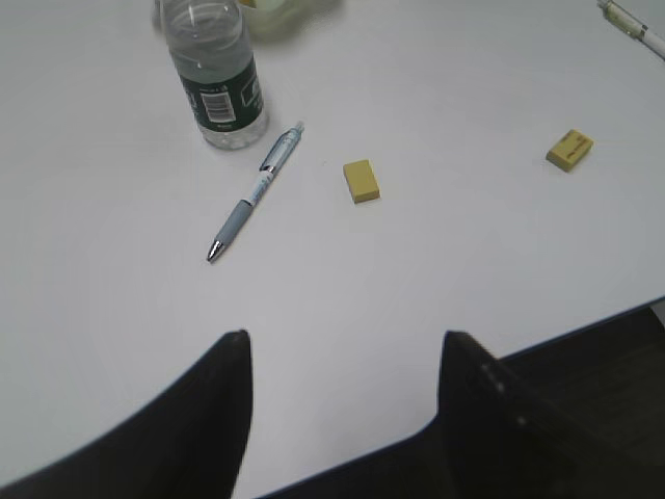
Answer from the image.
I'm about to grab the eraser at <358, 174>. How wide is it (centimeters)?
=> Somewhere near 2.1 cm.
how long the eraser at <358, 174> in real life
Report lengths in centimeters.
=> About 3.4 cm.
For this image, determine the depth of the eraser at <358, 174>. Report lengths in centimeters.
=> 40.8 cm or so.
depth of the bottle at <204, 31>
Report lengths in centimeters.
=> The bottle at <204, 31> sits about 35.1 cm away.
